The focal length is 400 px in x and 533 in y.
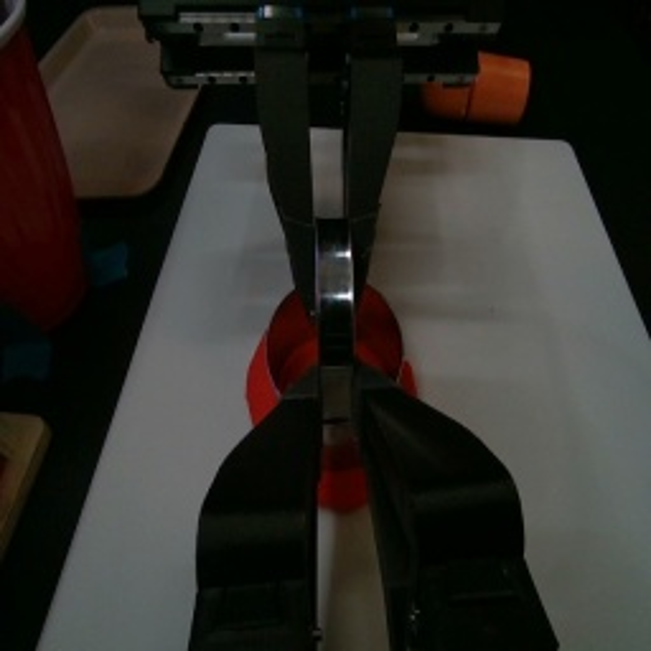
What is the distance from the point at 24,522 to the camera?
0.168 metres

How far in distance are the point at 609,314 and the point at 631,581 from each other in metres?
0.107

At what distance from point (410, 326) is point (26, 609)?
0.191 metres

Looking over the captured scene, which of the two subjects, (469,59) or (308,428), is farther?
(469,59)

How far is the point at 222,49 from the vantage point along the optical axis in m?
0.167

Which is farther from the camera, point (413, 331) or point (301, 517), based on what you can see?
point (413, 331)

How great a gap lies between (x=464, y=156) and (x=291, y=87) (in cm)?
16.3

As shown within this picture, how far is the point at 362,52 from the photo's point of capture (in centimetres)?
15.4

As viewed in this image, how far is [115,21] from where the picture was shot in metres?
0.345

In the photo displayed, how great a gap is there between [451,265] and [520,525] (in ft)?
0.566

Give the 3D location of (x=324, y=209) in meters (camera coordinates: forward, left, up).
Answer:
(0.253, 0.002, 0.058)

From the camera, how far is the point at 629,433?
18.8 cm

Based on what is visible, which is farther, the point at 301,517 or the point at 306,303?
the point at 306,303

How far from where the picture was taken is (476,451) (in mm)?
85

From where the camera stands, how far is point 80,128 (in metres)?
0.287

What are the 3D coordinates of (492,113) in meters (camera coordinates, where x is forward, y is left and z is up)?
(0.292, -0.122, 0.121)

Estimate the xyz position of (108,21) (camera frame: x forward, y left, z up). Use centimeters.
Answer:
(34.6, 19.4, 20.4)

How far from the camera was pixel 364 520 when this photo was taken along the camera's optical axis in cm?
16.6

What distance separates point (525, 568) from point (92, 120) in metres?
0.338

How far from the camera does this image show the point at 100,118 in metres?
0.293

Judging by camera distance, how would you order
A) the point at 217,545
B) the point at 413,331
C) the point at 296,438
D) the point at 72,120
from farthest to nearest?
1. the point at 72,120
2. the point at 413,331
3. the point at 296,438
4. the point at 217,545

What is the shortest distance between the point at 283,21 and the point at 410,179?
13.3cm

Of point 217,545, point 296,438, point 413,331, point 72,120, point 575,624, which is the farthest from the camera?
point 72,120
